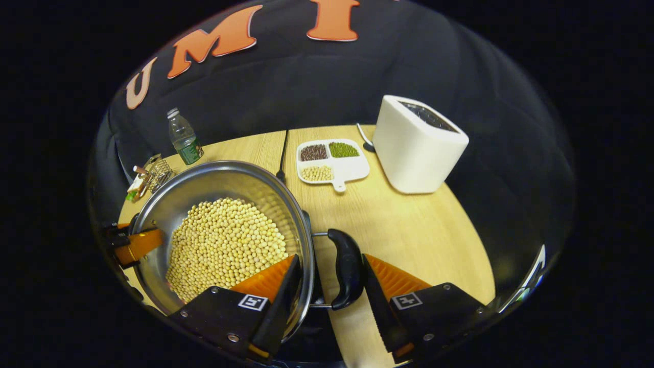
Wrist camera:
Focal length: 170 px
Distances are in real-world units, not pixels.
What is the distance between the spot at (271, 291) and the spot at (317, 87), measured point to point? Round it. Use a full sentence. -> As the crow flies, the spot at (271, 291) to the spot at (317, 87) is 19 in.
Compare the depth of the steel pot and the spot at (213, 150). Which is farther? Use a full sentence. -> Given the steel pot and the spot at (213, 150), the farther one from the lens is the spot at (213, 150).
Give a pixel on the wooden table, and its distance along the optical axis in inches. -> (409, 230), 10 in
